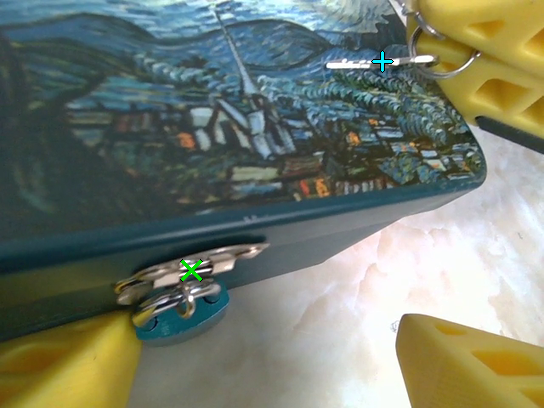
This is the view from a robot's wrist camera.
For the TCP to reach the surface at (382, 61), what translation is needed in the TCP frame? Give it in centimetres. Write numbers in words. three centimetres to the right, seven centimetres up, three centimetres forward
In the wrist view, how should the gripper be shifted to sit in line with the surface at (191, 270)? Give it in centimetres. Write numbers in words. two centimetres to the left, three centimetres up
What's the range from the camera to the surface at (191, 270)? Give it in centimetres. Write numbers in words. six centimetres
